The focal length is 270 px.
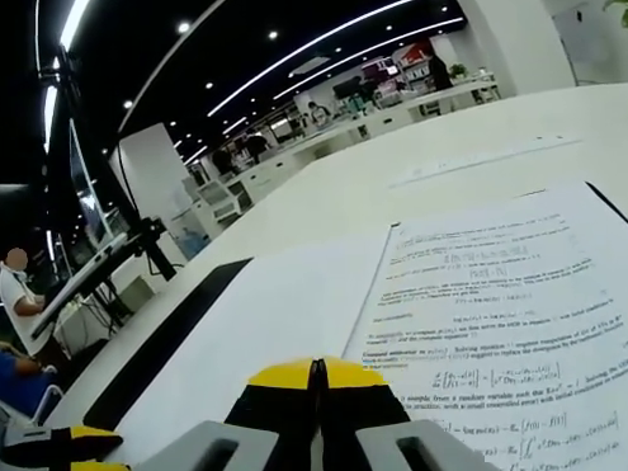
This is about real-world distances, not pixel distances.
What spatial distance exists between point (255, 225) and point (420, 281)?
432mm

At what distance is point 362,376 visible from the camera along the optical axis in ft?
0.291

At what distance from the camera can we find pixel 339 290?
191 mm

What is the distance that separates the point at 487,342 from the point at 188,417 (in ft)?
0.603

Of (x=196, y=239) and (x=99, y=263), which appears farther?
(x=196, y=239)

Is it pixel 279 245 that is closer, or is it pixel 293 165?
pixel 279 245

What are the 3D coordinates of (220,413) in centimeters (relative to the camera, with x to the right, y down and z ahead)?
(-5.7, 10.8, 13.0)

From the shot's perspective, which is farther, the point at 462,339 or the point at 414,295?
the point at 414,295

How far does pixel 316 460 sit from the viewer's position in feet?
0.288

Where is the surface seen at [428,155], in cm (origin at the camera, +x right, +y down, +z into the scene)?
(19.6, -13.9, 41.9)

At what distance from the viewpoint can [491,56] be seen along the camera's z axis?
5.678 ft

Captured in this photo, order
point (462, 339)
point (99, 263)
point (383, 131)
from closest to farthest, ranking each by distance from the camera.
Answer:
point (462, 339) < point (99, 263) < point (383, 131)

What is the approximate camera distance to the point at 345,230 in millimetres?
303

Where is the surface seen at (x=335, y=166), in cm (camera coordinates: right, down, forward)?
(5.8, -18.4, 70.3)

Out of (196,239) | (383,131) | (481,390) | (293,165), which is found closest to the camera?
(481,390)

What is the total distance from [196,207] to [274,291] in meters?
3.471

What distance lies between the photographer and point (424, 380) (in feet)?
0.313

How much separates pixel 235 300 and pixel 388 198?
22.0 centimetres

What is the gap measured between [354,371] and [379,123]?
2.263m

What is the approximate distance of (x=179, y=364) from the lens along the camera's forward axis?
203 mm

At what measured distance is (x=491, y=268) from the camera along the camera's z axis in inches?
5.09

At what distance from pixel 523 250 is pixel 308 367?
138mm

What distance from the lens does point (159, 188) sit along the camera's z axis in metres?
4.114
